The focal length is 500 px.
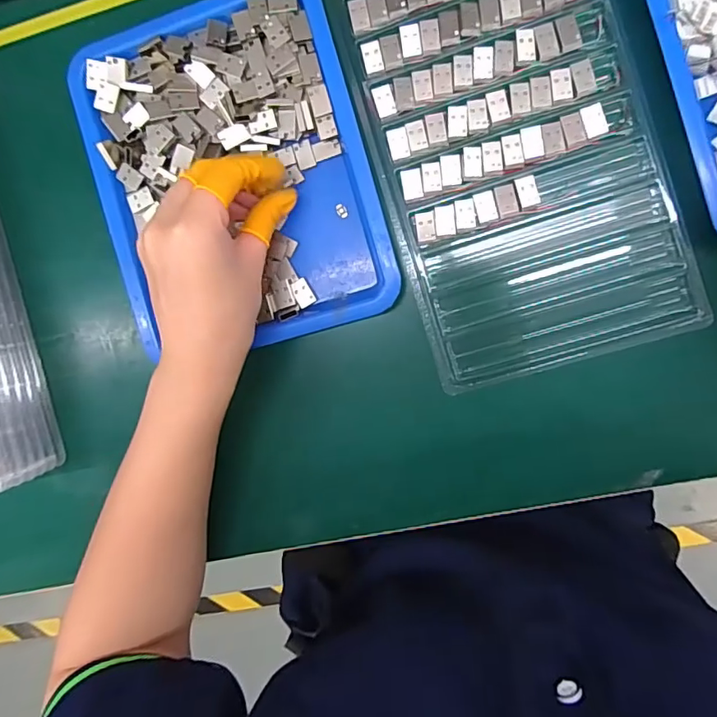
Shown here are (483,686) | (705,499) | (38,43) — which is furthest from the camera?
(705,499)

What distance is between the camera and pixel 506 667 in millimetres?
242

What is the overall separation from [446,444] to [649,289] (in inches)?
6.23

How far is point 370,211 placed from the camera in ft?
0.963

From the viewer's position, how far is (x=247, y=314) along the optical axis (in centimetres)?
27.9

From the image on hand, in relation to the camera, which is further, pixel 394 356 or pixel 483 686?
pixel 394 356

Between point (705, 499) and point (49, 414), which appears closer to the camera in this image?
point (49, 414)

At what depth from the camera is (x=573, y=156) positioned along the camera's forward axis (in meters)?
0.288

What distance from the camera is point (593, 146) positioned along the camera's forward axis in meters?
0.284

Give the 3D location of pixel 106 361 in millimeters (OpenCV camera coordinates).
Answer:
(-179, 0, 365)

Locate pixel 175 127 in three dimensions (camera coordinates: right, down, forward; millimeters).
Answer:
(-117, -149, 308)

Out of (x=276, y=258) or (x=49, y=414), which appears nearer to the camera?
(x=276, y=258)

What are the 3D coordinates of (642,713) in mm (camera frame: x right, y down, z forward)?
(109, 133, 205)

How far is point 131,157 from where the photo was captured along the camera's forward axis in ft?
1.041

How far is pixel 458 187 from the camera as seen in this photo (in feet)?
0.986

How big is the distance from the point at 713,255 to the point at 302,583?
0.414 m

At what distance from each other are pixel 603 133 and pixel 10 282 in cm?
40.9

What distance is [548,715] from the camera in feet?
0.707

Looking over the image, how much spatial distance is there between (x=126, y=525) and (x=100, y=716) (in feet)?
0.284

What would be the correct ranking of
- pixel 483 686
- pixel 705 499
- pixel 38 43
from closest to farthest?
pixel 483 686 < pixel 38 43 < pixel 705 499

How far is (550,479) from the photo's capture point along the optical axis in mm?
327

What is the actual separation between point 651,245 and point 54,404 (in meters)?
0.419

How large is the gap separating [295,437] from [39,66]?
1.088ft
